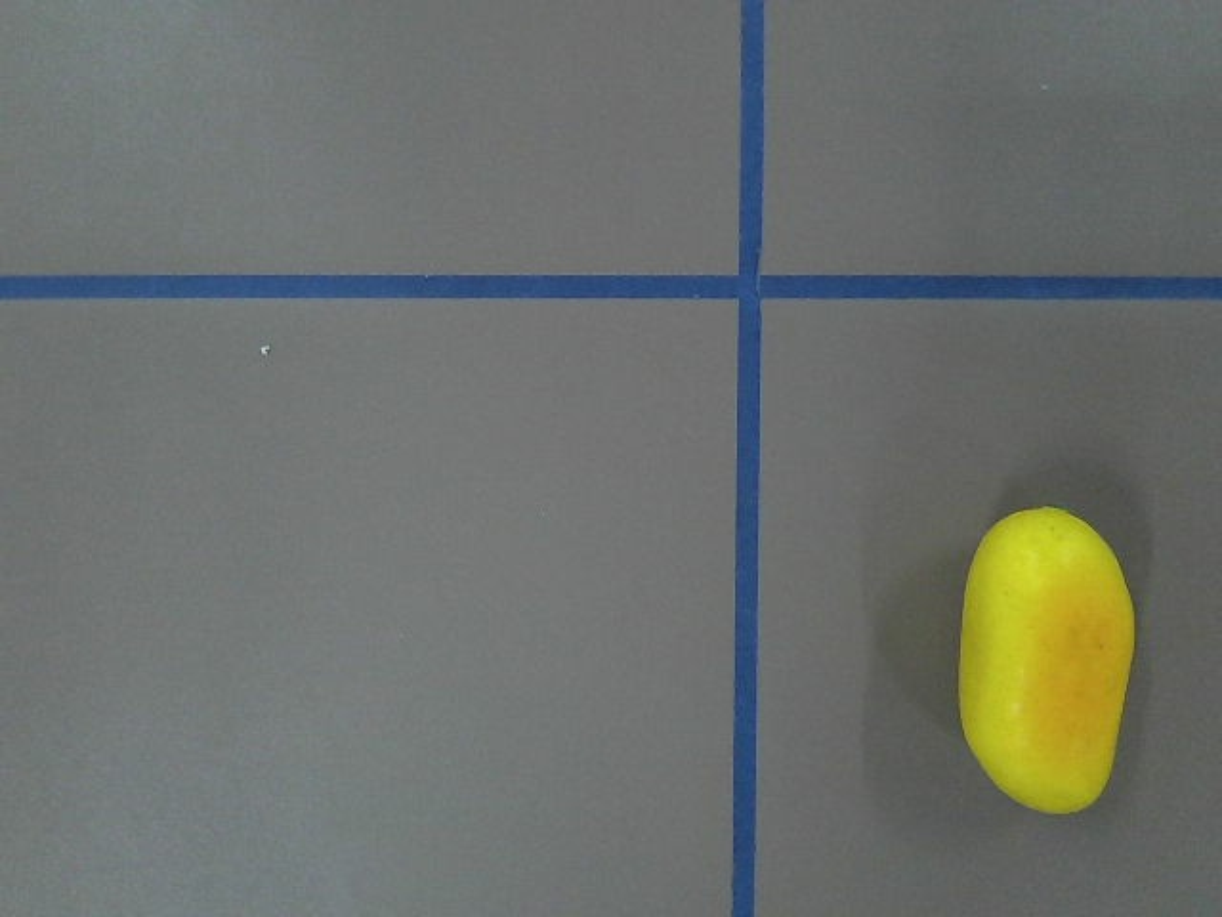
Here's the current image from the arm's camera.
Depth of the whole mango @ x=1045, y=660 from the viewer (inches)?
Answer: ~13.0 inches
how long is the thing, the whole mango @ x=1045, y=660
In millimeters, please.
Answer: ~116 millimeters
